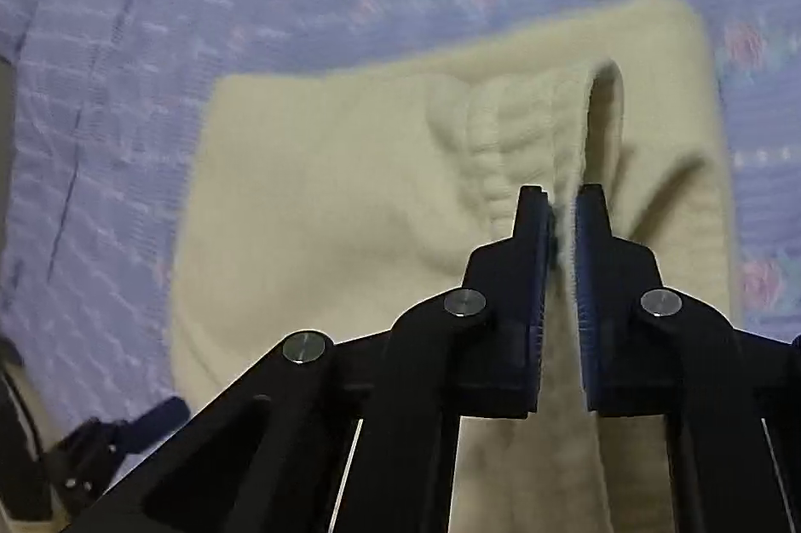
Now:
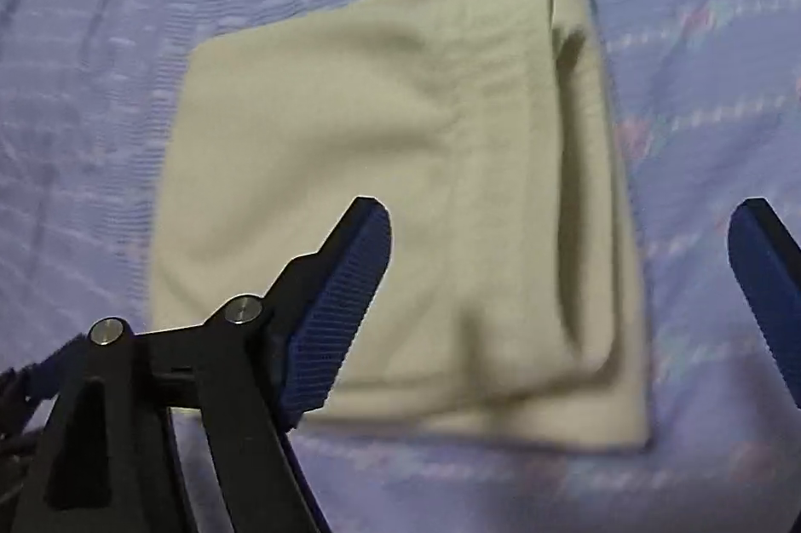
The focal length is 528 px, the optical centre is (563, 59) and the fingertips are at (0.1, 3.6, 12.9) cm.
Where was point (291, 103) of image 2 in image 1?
[316, 174]
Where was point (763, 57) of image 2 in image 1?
out of view
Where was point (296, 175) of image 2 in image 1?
[319, 260]
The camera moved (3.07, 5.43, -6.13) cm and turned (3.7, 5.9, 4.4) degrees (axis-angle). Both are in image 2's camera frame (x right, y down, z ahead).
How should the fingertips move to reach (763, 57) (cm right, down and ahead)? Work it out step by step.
In image 1: out of view, so can't triangulate
Depth ≈ 23.2 cm
Right of the camera ≈ 9.2 cm
Down from the camera ≈ -0.1 cm
Offset = (right, down, depth) − fingertips = (9.2, -0.1, 23.2) − (0.1, 3.6, 12.9) = (9.1, -3.7, 10.3) cm
Would closing now pinch that exact spot? no
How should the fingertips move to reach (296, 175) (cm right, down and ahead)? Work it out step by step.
In image 1: (319, 260)
Lens distortion: too large to triangulate
Depth ≈ 24.5 cm
Right of the camera ≈ -13.9 cm
Down from the camera ≈ 6.1 cm
Offset = (right, down, depth) − fingertips = (-13.9, 6.1, 24.5) − (0.1, 3.6, 12.9) = (-14.0, 2.5, 11.6) cm
Would closing now pinch that exact spot? no
